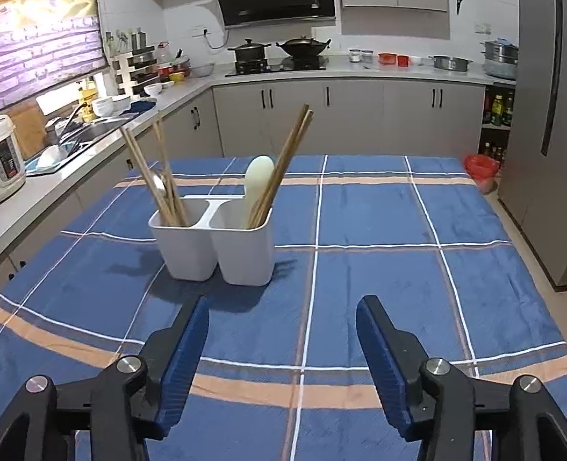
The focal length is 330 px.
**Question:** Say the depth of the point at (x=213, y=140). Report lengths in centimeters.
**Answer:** 224.8 cm.

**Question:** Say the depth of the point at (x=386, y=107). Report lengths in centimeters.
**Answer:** 207.6 cm.

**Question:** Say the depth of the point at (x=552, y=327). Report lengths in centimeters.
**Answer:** 29.1 cm.

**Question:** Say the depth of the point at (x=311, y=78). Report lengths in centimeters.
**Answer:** 203.5 cm.

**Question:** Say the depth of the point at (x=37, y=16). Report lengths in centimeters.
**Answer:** 104.2 cm.

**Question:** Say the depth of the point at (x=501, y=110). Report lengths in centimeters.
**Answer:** 196.0 cm.

